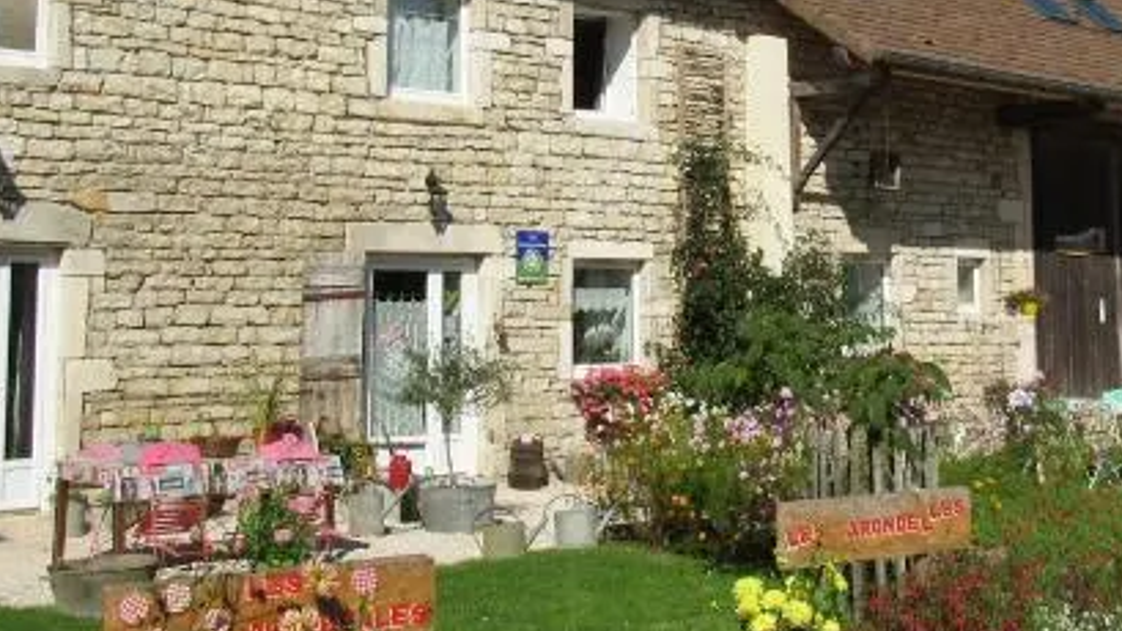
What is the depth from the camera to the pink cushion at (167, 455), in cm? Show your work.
Opposite edges: (139, 460), (201, 452)
True size parallel to the image plane ~ 33.8 cm
Size in the image = sqrt((201 - 139)**2 + (460 - 452)**2) = 63 px
Focal length ~ 1620 px
Distance = focal length * true size / size in the image = 1620 * 33.8 / 63 = 869.1 cm
